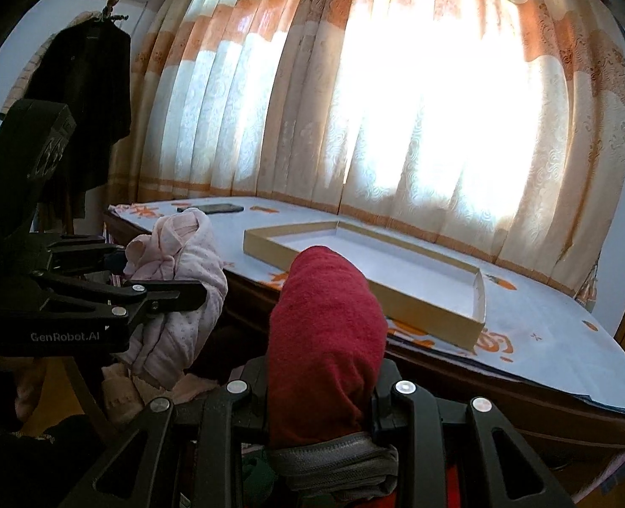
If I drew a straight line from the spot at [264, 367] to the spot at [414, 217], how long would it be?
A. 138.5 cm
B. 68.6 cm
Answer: B
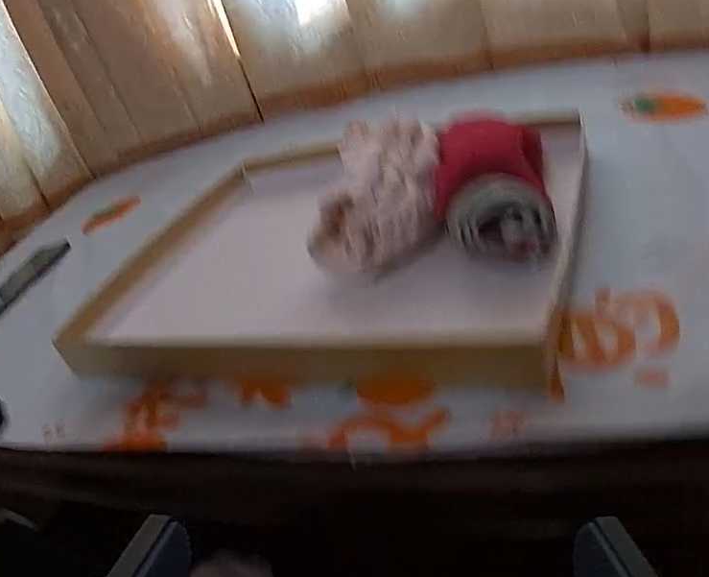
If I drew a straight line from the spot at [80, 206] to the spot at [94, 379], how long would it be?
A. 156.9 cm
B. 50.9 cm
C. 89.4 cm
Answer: B
